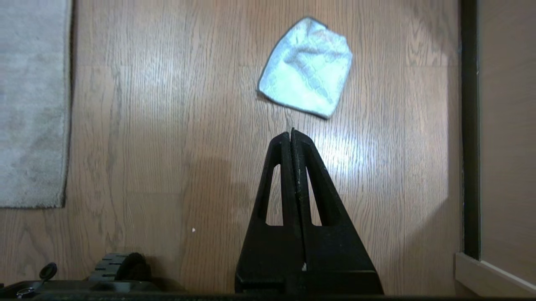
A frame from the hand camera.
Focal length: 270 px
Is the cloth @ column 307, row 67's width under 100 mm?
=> No
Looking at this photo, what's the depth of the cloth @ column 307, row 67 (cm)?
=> Around 59 cm
